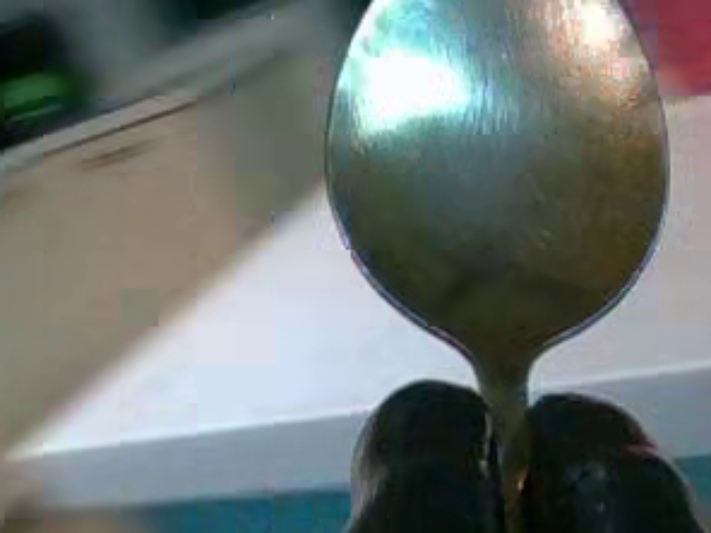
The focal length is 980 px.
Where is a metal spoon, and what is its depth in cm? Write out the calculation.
Pixel: (498, 147)
Edges: (375, 285), (662, 113)
Apparent size = √((662 - 375)² + (285 - 113)²) = 335 px
Actual size ≈ 3.9 cm
Depth = focal length × actual size / apparent size = 980 × 3.9 / 335 = 11.4 cm
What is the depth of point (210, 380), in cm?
42.0
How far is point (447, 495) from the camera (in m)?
0.07
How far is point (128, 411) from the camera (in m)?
0.42
